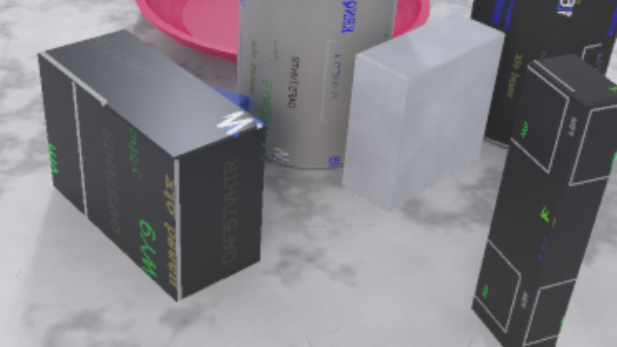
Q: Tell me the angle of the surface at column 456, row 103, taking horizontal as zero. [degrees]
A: around 90°
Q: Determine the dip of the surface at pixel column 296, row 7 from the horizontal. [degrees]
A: around 90°
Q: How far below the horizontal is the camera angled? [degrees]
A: around 34°
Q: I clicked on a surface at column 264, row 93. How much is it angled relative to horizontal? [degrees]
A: around 90°
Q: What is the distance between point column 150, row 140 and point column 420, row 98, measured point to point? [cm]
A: around 11.2 centimetres
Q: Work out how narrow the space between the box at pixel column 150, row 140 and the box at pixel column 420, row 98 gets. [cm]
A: around 6.1 centimetres
